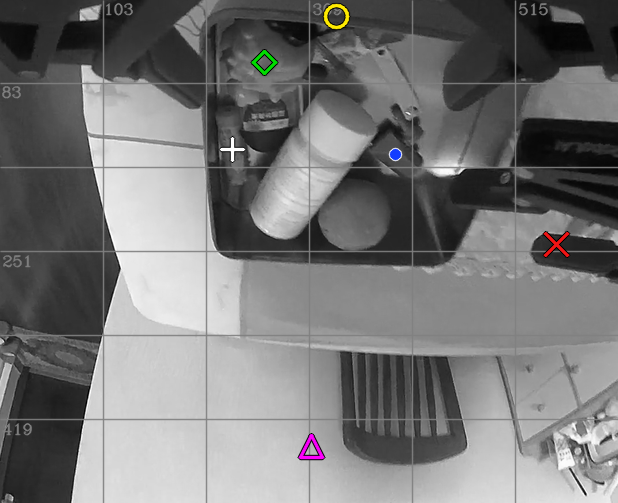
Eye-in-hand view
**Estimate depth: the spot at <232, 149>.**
28.5 cm.

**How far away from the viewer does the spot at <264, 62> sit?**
20.5 cm.

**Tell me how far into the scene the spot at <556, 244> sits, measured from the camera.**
20.4 cm.

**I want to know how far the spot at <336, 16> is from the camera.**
18.2 cm.

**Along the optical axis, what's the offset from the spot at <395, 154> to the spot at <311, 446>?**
80.7 cm.

